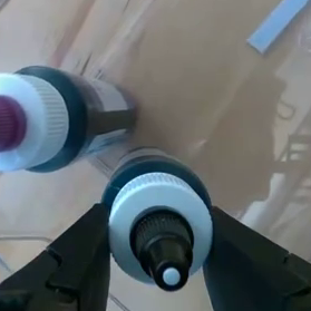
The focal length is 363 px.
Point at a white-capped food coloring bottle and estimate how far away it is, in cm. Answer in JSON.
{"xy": [159, 226], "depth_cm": 8.4}
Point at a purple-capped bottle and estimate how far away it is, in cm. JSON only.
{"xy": [22, 135], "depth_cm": 9.1}
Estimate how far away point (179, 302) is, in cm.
19.6
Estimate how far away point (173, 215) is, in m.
0.088
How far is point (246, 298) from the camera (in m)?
0.077
